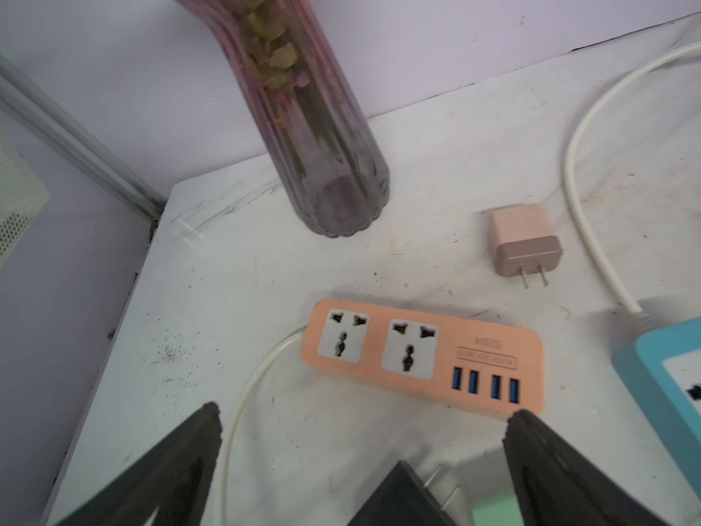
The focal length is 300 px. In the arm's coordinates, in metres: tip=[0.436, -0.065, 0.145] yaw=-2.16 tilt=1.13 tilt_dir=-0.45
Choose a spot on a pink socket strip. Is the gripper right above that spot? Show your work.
Pink socket strip: pixel (422, 360)
Where the gripper would land: (422, 460)
Error right in the picture ≈ 0.010 m
Error up in the picture ≈ 0.049 m
Picture right, in the arm's axes = (cos(yaw), sin(yaw)) = (cos(-2.16), sin(-2.16)) = (-0.556, -0.831)
Picture up, in the arm's axes = (-sin(yaw), cos(yaw)) = (0.831, -0.556)
Move = error right * picture right + error up * picture up = 0.010 * (-0.556, -0.831) + 0.049 * (0.831, -0.556) = (0.035, -0.036) m
Goal = tip + move = (0.436, -0.065) + (0.035, -0.036) = (0.471, -0.101) m
Distance to move = sqrt(0.035^2 + (-0.036)^2) = 0.050 m
Lined up (within 0.02 m)? 0.050 >= 0.02, so no
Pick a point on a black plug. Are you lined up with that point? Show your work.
Black plug: pixel (401, 498)
Where the gripper would land: (422, 460)
Error right in the picture ≈ -0.009 m
Error up in the picture ≈ -0.018 m
Picture right, in the arm's axes = (cos(yaw), sin(yaw)) = (cos(-2.16), sin(-2.16)) = (-0.556, -0.831)
Picture up, in the arm's axes = (-sin(yaw), cos(yaw)) = (0.831, -0.556)
Move = error right * picture right + error up * picture up = -0.009 * (-0.556, -0.831) + (-0.018) * (0.831, -0.556) = (-0.010, 0.017) m
Goal = tip + move = (0.436, -0.065) + (-0.010, 0.017) = (0.426, -0.048) m
Distance to move = sqrt((-0.010)^2 + 0.017^2) = 0.01972 m
Lined up (within 0.02 m)? 0.01972 < 0.02, so yes
